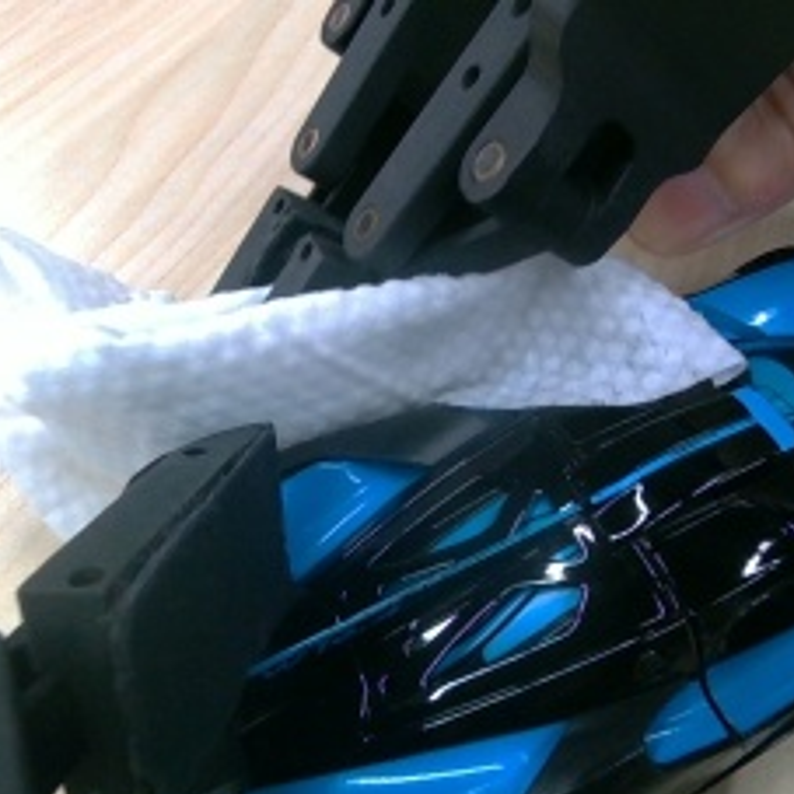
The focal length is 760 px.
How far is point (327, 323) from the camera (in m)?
0.099
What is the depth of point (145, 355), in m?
0.088
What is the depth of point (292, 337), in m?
0.095
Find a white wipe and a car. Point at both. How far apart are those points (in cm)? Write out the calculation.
White wipe: pixel (68, 376), depth ≈ 9.2 cm
Car: pixel (575, 606), depth ≈ 9.1 cm
Offset in the image plane ≈ 6.8 cm
Depth offset = 9.2 − 9.1 = 0.1 cm
Total distance = √(offset in the image plane² + depth offset²) = √(6.8² + 0.1²) = 6.8 cm
